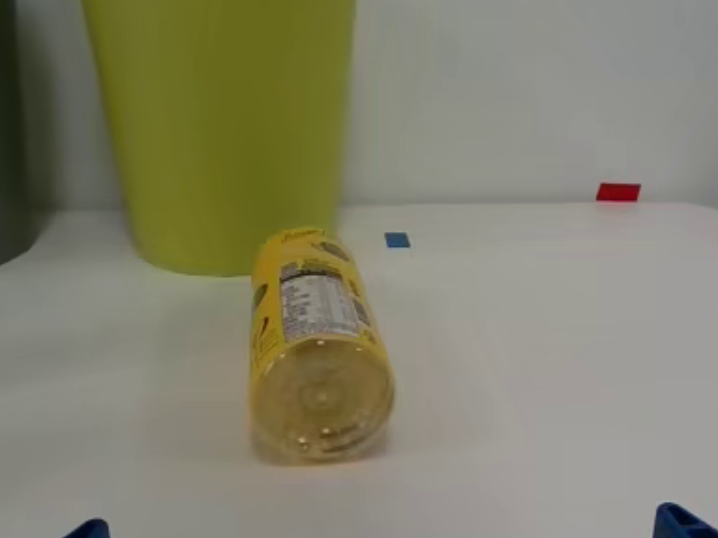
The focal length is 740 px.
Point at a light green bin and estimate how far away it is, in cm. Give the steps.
Position in the image: (225, 83)
Edges: (101, 92), (345, 100)
Size in pixels = sqrt((345 - 101)^2 + (100 - 92)^2) = 244 px
Real size ≈ 16.8 cm
Depth = focal length * real size / size in pixels = 740 * 16.8 / 244 = 51.0 cm
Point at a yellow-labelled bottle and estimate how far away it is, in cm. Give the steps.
Position in the image: (319, 362)
Edges: (252, 344), (383, 344)
Size in pixels = 383 - 252 = 131 px
Real size ≈ 5.8 cm
Depth = focal length * real size / size in pixels = 740 * 5.8 / 131 = 32.8 cm
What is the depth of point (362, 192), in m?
0.705
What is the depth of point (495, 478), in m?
0.324
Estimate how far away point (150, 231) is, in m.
0.532
